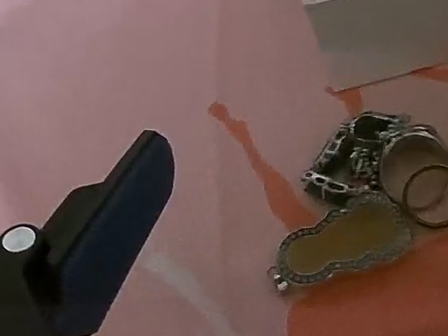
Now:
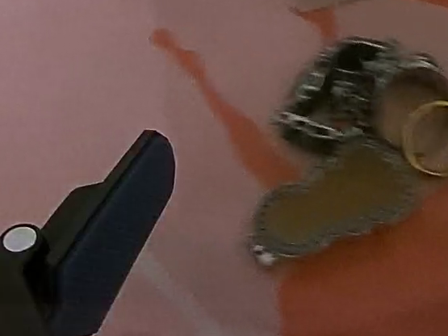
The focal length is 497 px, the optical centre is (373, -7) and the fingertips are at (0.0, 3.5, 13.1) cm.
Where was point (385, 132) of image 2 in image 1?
[389, 189]
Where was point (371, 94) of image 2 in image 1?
[380, 158]
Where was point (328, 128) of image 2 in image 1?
[342, 184]
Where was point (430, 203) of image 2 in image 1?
[424, 248]
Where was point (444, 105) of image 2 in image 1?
[441, 167]
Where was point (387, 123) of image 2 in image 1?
[391, 182]
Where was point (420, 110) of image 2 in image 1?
[419, 171]
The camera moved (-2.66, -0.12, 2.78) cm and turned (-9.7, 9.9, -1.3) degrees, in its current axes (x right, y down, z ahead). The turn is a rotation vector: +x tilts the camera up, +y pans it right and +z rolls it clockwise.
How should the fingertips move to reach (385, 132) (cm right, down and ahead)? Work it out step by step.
Same point in image 1: (389, 189)
Lens distortion: significant, but it mostly cancels in the depth
With the camera's turn undone = (389, 189) rotated by (9.7, -9.9, 1.3) degrees = (300, 98)
Shift in x = 300 - 385 = -85 px
Pixels from centre = 300 - 373 = -73 px
Depth = (focal length * move right - pixels from centre * move ahead) / shift = (497 * (-2.66) - (-73) * 2.78) / (-85) = (-1322.02 - (-202.94)) / (-85) = -1119.08 / (-85) = 13.2 cm
Right of the camera = (x - centre x) * depth / focal length = (385 - 373) * 13.2 / 497 = 0.3 cm
Down from the camera = (y - centre y) * depth / focal length = (132 - (-7)) * 13.2 / 497 = 3.7 cm
From the fingertips = (right, down, depth) - fingertips = (0.3, 3.7, 13.2) - (0.0, 3.5, 13.1) = (0.3, 0.2, 0.1) cm
Between the fingers? yes
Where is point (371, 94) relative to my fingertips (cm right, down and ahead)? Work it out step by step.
Same point in image 1: (380, 158)
Lens distortion: small
With the camera's turn undone = (380, 158) rotated by (9.7, -9.9, 1.3) degrees = (292, 69)
Shift in x = 292 - 371 = -79 px
Pixels from centre = 292 - 373 = -81 px
Depth = (focal length * move right - pixels from centre * move ahead) / shift = (497 * (-2.66) - (-81) * 2.78) / (-79) = (-1322.02 - (-225.18)) / (-79) = -1096.84 / (-79) = 13.9 cm
Right of the camera = (x - centre x) * depth / focal length = (371 - 373) * 13.9 / 497 = -0.1 cm
Down from the camera = (y - centre y) * depth / focal length = (94 - (-7)) * 13.9 / 497 = 2.8 cm
From the fingertips = (right, down, depth) - fingertips = (-0.1, 2.8, 13.9) - (0.0, 3.5, 13.1) = (-0.1, -0.7, 0.8) cm
Between the fingers? maybe
